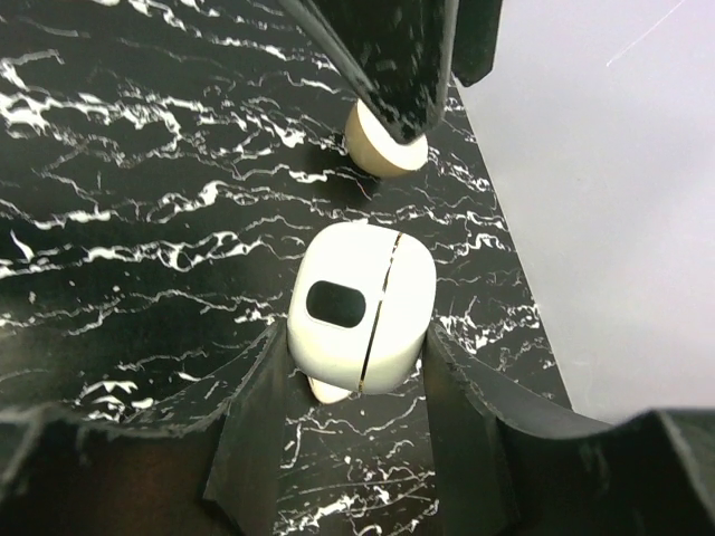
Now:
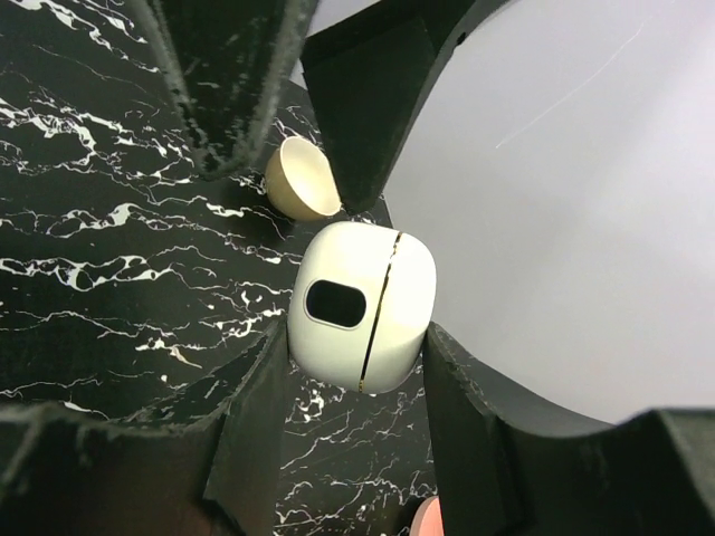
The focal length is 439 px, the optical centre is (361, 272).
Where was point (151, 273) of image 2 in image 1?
[242, 247]
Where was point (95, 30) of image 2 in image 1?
[168, 13]
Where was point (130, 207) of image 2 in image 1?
[217, 185]
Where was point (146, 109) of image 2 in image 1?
[224, 85]
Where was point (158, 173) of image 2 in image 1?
[240, 148]
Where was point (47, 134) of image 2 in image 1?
[137, 125]
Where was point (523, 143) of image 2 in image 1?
[642, 54]
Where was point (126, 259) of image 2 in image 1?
[219, 236]
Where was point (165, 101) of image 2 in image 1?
[241, 72]
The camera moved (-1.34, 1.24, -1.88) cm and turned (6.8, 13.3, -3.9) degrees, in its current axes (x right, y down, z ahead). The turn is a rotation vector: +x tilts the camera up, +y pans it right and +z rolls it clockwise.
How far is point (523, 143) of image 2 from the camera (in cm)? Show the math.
In image 1: (642, 54)
Lens distortion: small
With the camera's turn undone = (642, 54) rotated by (-6.8, -13.3, 3.9) degrees = (516, 148)
Disparity in x = 516 - 523 = -7 px, too small to triangulate
Depth: about 71.2 cm
